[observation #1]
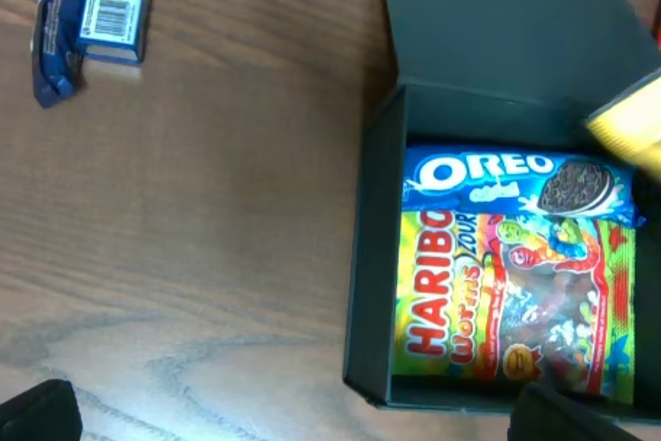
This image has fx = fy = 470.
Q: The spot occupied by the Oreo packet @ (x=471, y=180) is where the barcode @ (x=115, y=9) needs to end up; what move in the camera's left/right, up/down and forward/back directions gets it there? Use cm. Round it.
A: 23 to the right; 11 down; 1 back
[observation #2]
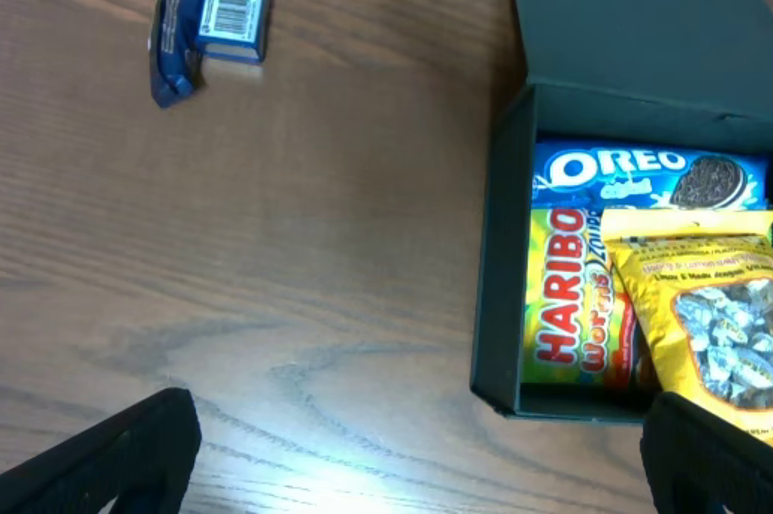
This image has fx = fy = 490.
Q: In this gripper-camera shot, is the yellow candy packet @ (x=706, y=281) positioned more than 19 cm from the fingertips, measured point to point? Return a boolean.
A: True
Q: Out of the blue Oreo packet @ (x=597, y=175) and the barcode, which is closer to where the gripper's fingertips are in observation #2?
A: blue Oreo packet
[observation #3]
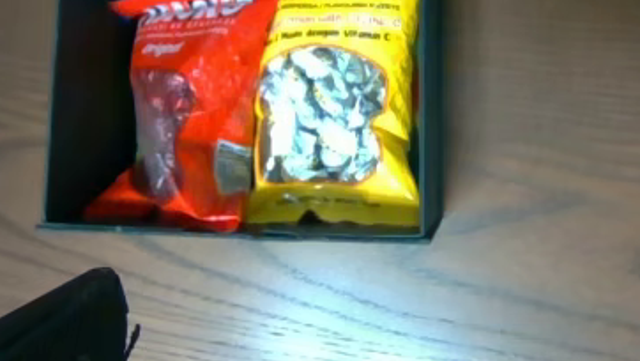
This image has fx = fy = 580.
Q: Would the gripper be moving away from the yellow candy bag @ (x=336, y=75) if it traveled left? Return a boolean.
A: False
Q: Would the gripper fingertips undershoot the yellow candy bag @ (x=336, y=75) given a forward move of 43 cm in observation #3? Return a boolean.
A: False
